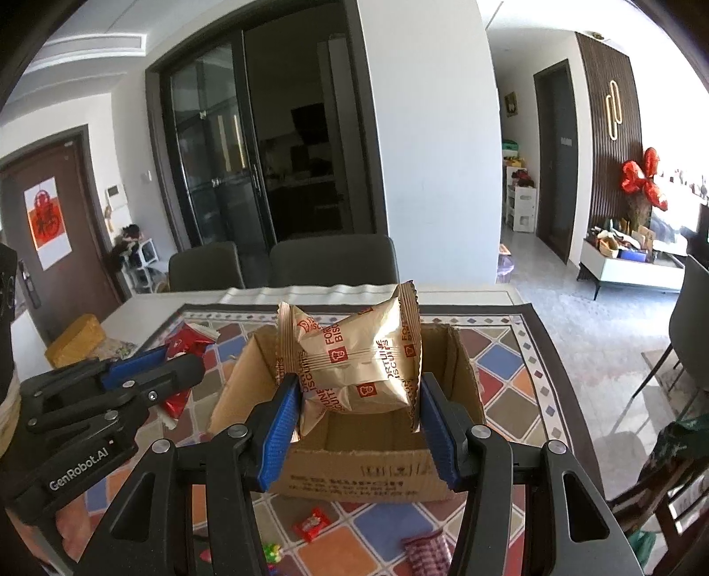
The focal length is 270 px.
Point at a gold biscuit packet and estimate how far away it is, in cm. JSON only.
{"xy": [360, 364], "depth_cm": 10.4}
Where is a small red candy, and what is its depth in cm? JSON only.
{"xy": [316, 523], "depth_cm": 22.4}
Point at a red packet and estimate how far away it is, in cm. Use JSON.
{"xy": [193, 339], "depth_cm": 13.8}
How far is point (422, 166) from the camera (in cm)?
115.6
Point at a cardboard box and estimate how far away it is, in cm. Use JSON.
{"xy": [353, 457], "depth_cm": 17.1}
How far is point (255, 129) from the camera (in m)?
1.27
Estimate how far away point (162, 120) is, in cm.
123.0
